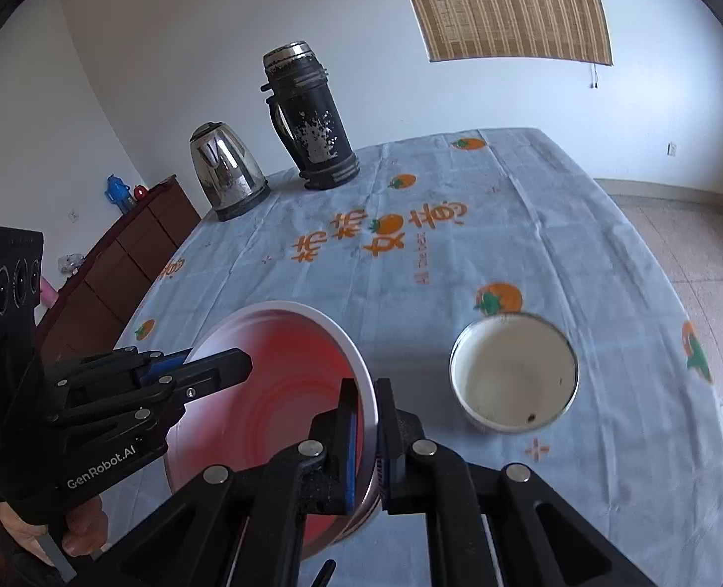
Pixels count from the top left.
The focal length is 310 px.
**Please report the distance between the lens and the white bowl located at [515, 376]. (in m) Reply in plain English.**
The distance between the lens and the white bowl located at [515, 376] is 0.246 meters.

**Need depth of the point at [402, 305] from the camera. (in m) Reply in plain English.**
The point at [402, 305] sits 0.347 meters from the camera.

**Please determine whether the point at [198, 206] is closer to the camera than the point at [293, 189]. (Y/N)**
N.

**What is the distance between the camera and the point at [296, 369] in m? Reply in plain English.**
The camera is separated from the point at [296, 369] by 0.156 meters.

